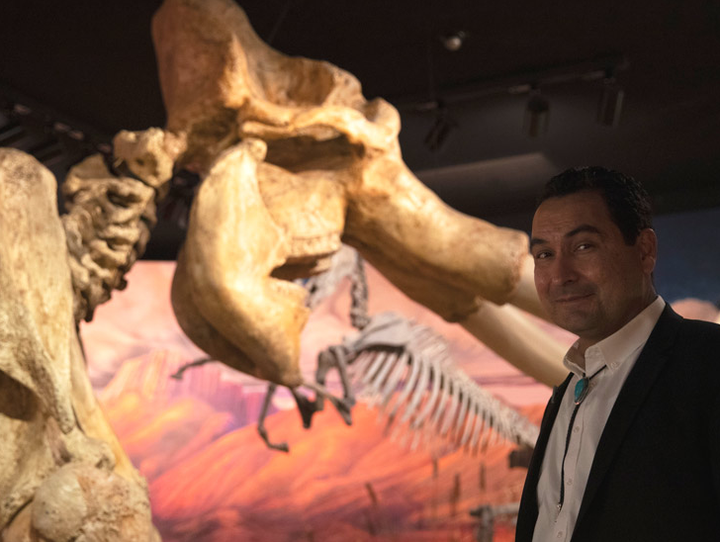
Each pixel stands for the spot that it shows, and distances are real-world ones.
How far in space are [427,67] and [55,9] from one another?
53.7 inches

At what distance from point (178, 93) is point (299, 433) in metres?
4.53

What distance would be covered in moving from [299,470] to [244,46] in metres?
4.39

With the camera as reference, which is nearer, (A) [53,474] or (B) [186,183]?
(A) [53,474]

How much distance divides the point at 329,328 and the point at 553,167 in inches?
120

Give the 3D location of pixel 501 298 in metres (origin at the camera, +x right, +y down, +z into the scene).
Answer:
(0.39, 0.07, 2.26)

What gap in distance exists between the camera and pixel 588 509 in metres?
0.93

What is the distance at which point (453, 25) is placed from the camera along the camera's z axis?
2.96 metres

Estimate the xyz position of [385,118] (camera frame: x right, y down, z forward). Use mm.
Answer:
(69, -416, 2259)

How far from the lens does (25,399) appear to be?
1736 mm

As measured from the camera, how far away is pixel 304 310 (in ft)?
6.72

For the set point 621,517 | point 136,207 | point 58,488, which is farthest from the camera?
point 136,207

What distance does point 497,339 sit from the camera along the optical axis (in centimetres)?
262

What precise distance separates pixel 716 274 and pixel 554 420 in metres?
4.51

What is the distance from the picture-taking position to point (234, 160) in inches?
77.8

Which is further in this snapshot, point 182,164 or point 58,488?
point 182,164

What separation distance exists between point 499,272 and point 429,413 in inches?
99.9

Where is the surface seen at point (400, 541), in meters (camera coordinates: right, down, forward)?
(0.27, 1.82, 5.51)

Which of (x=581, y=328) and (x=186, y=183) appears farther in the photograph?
(x=186, y=183)

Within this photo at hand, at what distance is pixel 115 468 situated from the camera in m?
1.70

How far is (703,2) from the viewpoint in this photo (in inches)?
112

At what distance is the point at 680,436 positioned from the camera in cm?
90

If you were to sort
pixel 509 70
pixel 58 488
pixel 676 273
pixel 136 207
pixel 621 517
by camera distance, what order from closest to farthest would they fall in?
pixel 621 517 < pixel 58 488 < pixel 136 207 < pixel 509 70 < pixel 676 273
